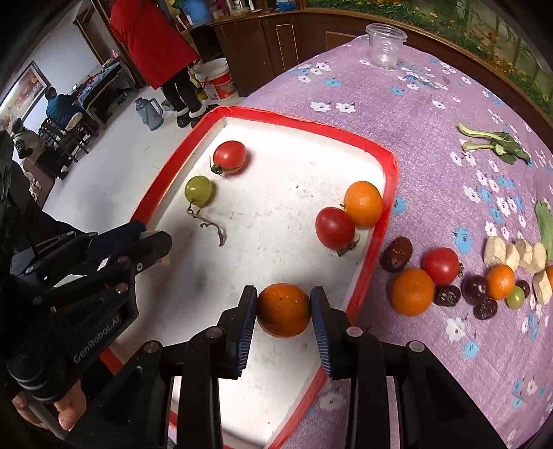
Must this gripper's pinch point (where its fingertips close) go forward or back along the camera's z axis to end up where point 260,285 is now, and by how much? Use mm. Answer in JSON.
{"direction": "forward", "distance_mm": 35}

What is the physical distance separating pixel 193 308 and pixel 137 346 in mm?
85

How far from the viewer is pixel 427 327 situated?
5.36 inches

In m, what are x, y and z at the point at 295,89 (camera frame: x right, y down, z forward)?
(0.019, -0.214, 0.253)

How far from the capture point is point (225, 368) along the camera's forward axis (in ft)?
0.215

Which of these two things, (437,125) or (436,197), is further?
(437,125)

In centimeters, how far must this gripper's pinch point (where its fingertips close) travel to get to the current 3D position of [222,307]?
6.3

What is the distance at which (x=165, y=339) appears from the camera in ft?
0.510

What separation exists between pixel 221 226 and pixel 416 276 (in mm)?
165

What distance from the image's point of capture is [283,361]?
143 millimetres

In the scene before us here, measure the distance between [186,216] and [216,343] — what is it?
15.1 cm

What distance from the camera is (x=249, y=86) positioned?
133.4 centimetres

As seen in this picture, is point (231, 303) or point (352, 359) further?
point (231, 303)

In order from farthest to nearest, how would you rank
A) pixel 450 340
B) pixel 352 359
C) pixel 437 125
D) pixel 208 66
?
1. pixel 208 66
2. pixel 437 125
3. pixel 450 340
4. pixel 352 359

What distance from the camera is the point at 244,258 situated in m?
0.173

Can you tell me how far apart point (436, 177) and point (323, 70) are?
0.251m

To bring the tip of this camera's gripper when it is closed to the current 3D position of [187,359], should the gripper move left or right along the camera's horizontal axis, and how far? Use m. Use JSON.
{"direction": "left", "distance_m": 0.035}

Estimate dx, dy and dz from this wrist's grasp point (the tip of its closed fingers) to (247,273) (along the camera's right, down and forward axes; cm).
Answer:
(-2.9, -0.8, 4.0)

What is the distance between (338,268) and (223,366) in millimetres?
120

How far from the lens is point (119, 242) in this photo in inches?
5.01

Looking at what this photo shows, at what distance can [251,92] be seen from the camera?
1.385 metres

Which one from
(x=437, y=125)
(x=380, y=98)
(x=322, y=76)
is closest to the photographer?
(x=437, y=125)

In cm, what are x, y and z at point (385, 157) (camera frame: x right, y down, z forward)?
(9.7, -7.5, 17.1)

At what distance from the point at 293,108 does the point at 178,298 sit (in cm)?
25.6

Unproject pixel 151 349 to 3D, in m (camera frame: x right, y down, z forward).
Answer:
(-0.051, 0.044, 0.063)

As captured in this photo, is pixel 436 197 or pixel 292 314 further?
pixel 436 197

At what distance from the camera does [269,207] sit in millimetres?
186
